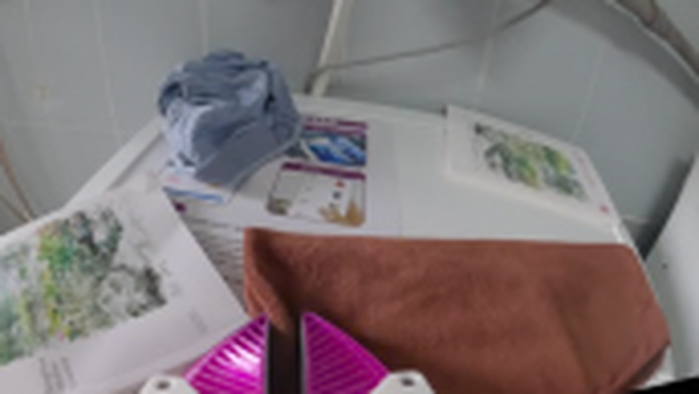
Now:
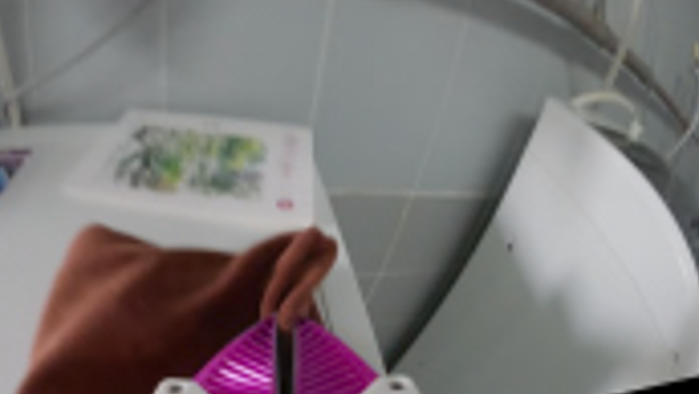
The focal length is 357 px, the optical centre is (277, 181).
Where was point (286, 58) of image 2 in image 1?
[570, 88]
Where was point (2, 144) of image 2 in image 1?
[311, 110]
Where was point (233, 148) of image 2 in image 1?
[552, 157]
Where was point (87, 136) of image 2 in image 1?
[419, 121]
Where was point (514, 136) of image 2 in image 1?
[673, 177]
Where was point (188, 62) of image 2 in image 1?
[505, 74]
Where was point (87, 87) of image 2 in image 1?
[408, 73]
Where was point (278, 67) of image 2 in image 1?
[564, 93]
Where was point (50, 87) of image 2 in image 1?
[366, 64]
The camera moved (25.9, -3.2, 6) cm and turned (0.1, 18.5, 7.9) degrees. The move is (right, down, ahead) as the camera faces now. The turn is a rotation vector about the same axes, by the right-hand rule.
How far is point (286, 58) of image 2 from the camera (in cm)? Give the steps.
In image 1: (570, 88)
Lens distortion: too large to triangulate
Estimated depth ≈ 42.7 cm
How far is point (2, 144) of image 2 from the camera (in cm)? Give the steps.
In image 1: (311, 110)
Lens distortion: too large to triangulate
Estimated depth ≈ 36.0 cm
